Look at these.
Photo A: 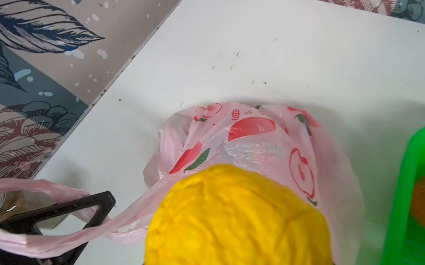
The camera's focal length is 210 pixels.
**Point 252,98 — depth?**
16.4 inches

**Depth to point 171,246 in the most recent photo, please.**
2.5 inches

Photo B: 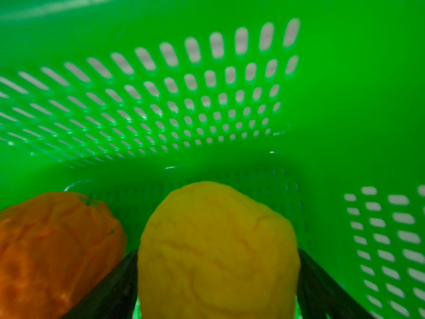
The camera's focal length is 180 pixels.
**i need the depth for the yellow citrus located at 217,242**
2.6 inches

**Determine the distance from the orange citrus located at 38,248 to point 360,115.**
5.3 inches

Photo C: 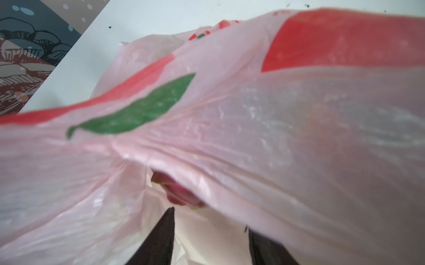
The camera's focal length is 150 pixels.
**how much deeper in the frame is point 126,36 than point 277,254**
7.7 inches

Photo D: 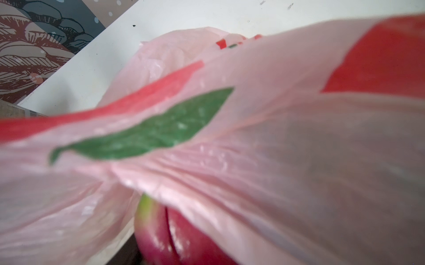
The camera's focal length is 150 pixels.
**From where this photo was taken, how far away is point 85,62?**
10.3 inches

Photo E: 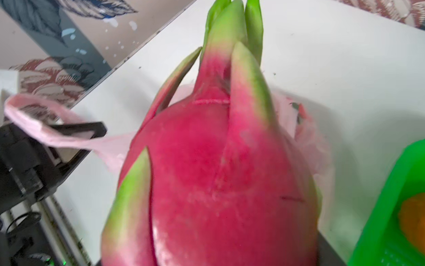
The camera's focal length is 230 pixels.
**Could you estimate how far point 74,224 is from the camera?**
16.7 inches

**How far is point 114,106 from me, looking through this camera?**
20.2 inches

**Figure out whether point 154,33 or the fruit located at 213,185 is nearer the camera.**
the fruit located at 213,185

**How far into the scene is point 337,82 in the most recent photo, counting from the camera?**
17.0 inches

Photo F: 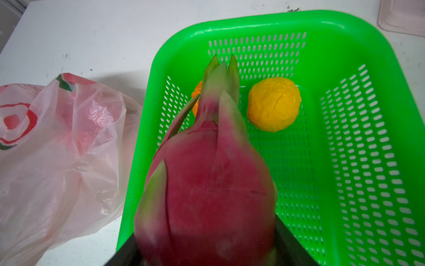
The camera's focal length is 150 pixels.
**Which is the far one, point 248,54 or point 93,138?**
point 248,54

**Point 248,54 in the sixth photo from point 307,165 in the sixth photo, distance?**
6.9 inches

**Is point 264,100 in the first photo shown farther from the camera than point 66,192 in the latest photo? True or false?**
true

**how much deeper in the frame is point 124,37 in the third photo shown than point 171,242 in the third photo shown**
6.6 inches

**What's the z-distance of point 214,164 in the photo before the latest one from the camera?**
2.7 inches

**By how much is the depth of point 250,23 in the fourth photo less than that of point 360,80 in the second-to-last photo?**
8.2 inches

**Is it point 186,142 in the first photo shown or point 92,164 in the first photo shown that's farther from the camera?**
point 92,164 in the first photo shown

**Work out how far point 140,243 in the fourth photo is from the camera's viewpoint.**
2.6 inches

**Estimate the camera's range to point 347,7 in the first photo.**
17.8 inches

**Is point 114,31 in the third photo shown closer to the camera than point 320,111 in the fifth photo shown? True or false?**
true

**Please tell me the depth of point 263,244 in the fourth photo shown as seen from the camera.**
2.6 inches

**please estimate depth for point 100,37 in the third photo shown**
10.6 inches

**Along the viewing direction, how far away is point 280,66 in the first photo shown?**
17.0 inches

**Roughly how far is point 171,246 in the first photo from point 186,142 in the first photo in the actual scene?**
8.8 inches

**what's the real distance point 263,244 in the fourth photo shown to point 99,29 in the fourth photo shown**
18.1 inches

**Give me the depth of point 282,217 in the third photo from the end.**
3.2 inches

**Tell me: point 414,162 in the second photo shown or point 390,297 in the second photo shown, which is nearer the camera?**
point 414,162 in the second photo shown

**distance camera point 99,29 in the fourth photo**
13.0 inches

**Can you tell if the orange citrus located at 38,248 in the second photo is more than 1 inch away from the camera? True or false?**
true

